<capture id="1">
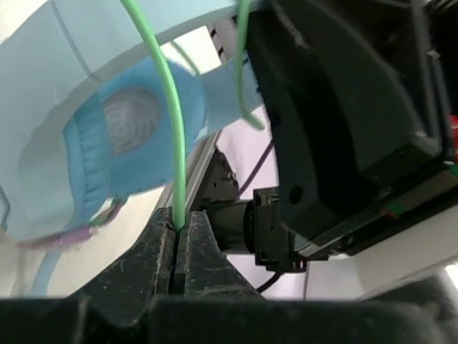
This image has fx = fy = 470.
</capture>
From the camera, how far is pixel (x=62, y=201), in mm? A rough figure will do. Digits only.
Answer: 211
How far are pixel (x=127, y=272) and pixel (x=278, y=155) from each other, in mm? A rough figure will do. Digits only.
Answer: 93
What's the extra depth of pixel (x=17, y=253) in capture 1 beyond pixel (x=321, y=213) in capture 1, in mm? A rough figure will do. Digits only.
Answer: 159
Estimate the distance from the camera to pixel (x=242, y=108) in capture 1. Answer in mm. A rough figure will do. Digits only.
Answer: 308
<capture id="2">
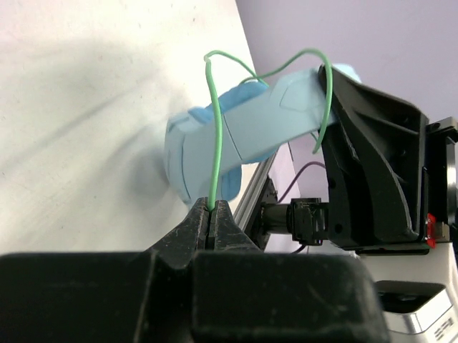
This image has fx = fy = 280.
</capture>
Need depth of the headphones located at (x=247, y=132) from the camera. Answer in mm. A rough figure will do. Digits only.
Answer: 194
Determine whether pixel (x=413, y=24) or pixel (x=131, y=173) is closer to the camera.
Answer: pixel (x=131, y=173)
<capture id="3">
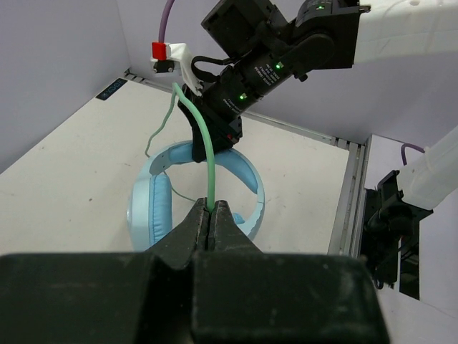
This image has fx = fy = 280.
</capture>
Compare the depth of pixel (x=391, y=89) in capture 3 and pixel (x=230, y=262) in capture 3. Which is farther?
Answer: pixel (x=391, y=89) in capture 3
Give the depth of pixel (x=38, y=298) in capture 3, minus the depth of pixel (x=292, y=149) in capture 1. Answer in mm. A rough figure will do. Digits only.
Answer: -136
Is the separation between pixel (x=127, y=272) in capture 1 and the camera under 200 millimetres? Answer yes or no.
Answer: Yes
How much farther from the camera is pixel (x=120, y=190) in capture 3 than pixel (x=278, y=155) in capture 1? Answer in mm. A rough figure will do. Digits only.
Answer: 430
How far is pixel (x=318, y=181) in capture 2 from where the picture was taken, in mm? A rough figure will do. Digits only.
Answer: 844
